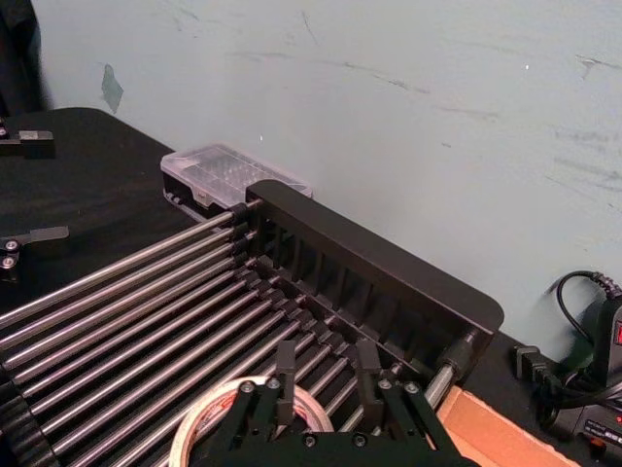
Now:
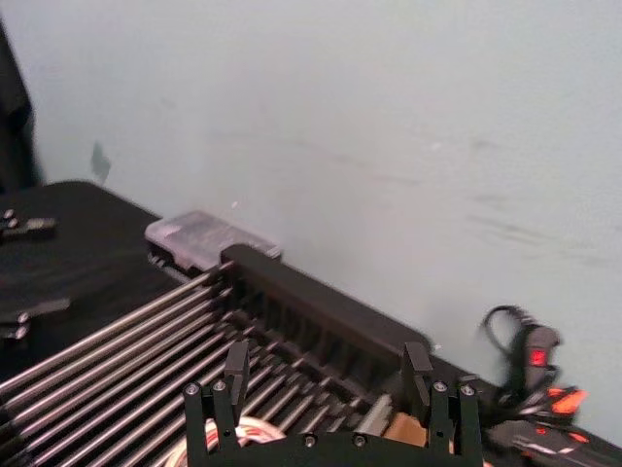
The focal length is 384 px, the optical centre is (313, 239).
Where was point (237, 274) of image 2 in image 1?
[265, 215]
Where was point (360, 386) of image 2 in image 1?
[402, 351]
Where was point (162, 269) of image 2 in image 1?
[178, 207]
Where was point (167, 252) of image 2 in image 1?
[185, 186]
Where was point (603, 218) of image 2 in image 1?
out of view
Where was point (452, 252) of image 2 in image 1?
[525, 204]
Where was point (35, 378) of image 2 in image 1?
[29, 318]
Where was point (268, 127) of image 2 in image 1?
[308, 43]
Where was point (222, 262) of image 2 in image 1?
[247, 200]
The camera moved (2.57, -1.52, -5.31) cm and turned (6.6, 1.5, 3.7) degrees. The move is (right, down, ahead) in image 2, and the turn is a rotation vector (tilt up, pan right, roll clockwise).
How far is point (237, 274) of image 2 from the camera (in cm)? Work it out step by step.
Match in image 1: (265, 215)
Lens distortion: small
With the camera's turn undone = (265, 215) rotated by (-6.6, -1.5, -3.7) degrees = (255, 263)
Shift in x = 255 - 237 = 18 px
Pixels from centre = 255 - 313 = -58 px
Depth = (focal length * move right - pixels from centre * move ahead) / shift = (384 * 2.57 - (-58) * (-5.31)) / 18 = (986.88 - 307.98) / 18 = 678.9 / 18 = 37.7 cm
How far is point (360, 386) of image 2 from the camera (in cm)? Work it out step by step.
Match in image 1: (402, 351)
Lens distortion: small
With the camera's turn undone = (402, 351) rotated by (-6.6, -1.5, -3.7) degrees = (404, 394)
Shift in x = 404 - 360 = 44 px
Pixels from centre = 404 - 313 = 91 px
Depth = (focal length * move right - pixels from centre * move ahead) / shift = (384 * 2.57 - 91 * (-5.31)) / 44 = (986.88 - (-483.21)) / 44 = 1470.09 / 44 = 33.4 cm
